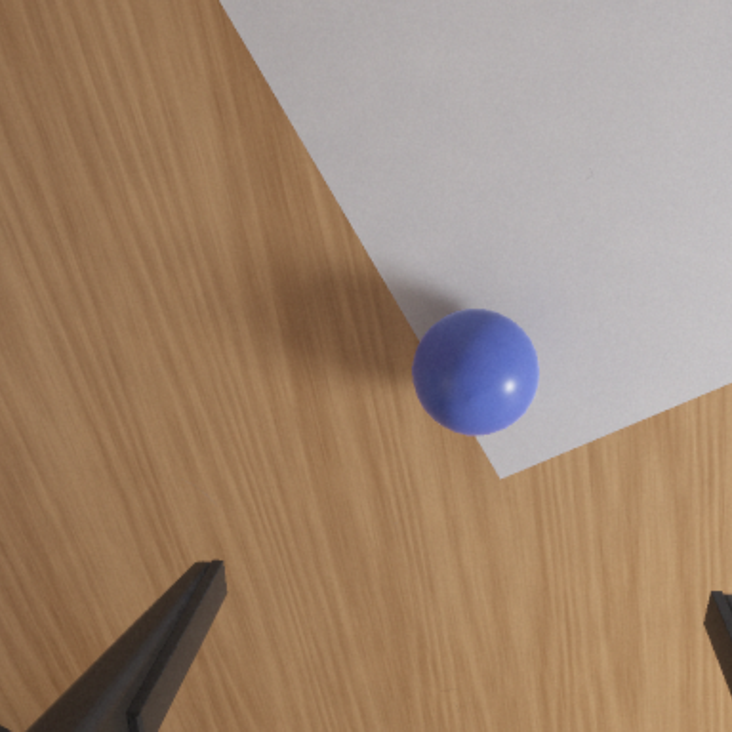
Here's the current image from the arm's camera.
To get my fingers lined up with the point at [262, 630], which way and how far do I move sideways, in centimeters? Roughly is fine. I'd say 9 cm to the left.
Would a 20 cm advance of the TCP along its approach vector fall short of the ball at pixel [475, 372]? no
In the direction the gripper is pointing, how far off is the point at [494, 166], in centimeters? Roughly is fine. About 11 cm, forward only.
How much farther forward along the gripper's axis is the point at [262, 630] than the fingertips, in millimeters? Roughly 118 mm.
